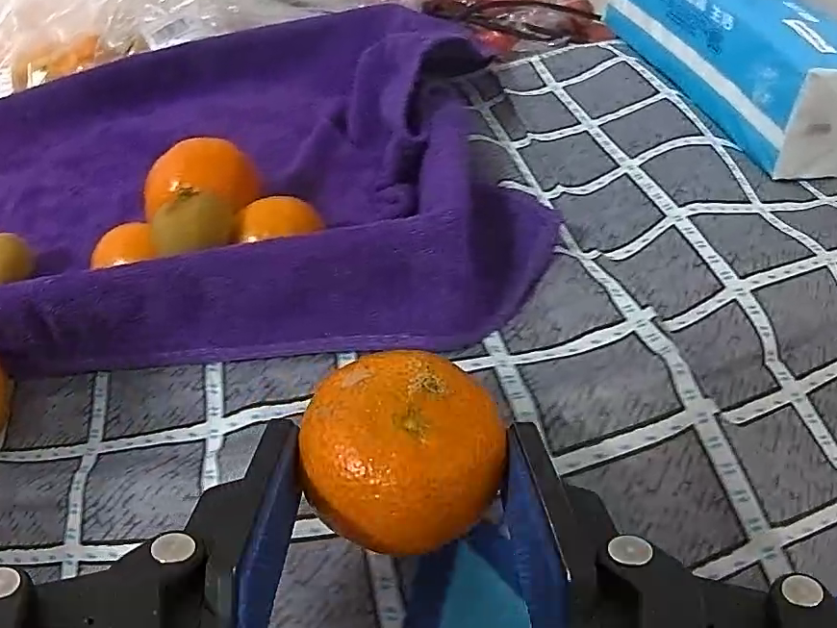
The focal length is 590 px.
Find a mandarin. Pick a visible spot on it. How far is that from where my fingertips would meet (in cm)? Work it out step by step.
Where the fingertips would meet: pixel (406, 449), depth ≈ 12.9 cm
Mandarin: pixel (403, 452), depth ≈ 10.1 cm
Ahead = object depth − fingertip depth = 10.1 − 12.9 = -2.8 cm
Right of the fingertips ≈ -0.1 cm
Down from the fingertips ≈ -0.7 cm
Distance = √(ahead² + right² + down²) = √((-2.8)² + (-0.1)² + (-0.7)²) = 2.9 cm
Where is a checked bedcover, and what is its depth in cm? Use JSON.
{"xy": [824, 402], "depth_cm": 13.4}
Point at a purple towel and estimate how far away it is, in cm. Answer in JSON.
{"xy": [161, 133], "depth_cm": 29.0}
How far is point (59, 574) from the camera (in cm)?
12.7
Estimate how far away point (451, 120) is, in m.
0.20
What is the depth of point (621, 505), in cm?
12.7
